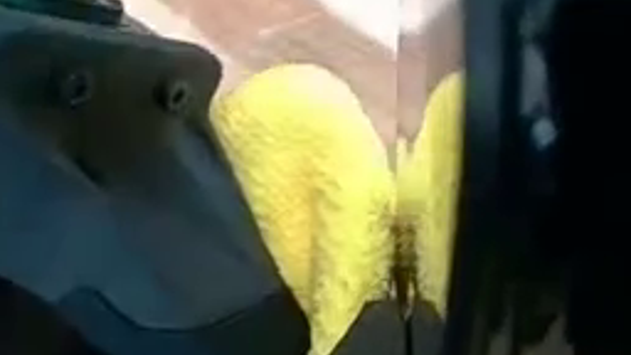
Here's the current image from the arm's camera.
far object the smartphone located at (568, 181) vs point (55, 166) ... point (55, 166)
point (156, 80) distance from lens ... 4.7 inches
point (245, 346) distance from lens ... 4.6 inches
